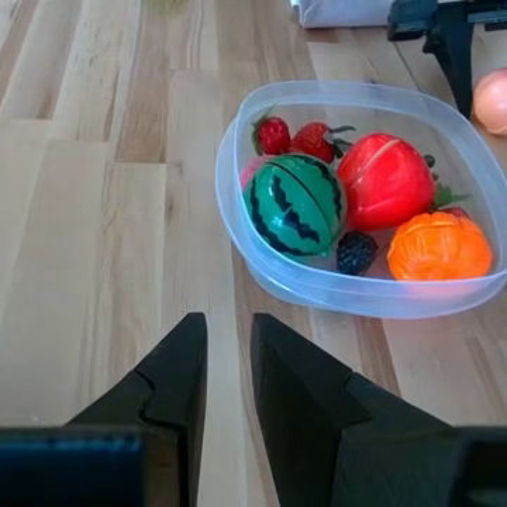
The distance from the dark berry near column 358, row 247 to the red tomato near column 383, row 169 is 0.05 m.
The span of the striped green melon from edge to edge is 0.05 m.
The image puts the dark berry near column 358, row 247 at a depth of 0.26 m.
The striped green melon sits 0.23 m from the camera.
